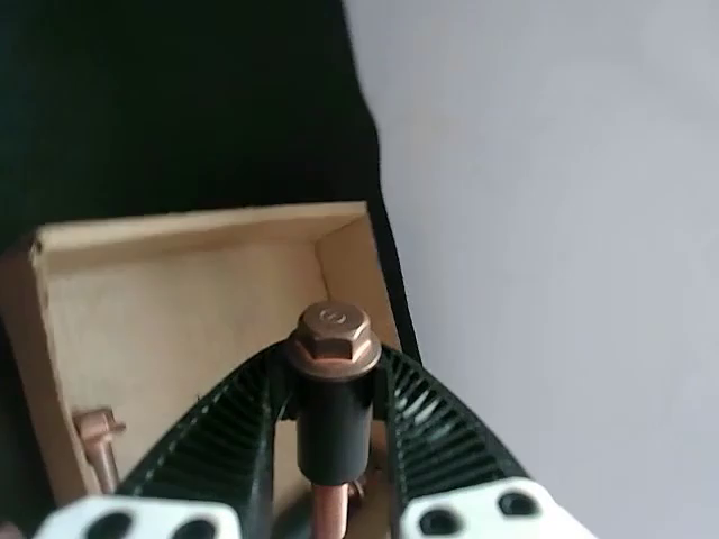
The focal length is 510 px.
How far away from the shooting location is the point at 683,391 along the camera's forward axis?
27.0 cm

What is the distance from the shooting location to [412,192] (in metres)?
0.350

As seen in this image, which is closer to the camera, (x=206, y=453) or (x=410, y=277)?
(x=206, y=453)

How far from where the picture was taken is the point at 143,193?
0.237 metres

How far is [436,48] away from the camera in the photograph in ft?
1.075

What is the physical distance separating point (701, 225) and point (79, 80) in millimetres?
302

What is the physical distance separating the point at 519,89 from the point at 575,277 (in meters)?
0.115

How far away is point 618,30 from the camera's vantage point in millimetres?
269

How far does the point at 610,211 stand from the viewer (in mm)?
281

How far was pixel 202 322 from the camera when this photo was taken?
24.1 cm

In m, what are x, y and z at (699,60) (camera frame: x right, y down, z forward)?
(0.169, -0.099, 0.249)

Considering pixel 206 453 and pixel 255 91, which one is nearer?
pixel 206 453

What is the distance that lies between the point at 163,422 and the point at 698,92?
0.294 m

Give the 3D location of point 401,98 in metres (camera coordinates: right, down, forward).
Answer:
(0.032, -0.111, 0.347)

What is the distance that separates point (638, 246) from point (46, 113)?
0.954 ft

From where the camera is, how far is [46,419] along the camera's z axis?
0.568 ft

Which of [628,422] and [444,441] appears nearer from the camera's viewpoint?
[444,441]
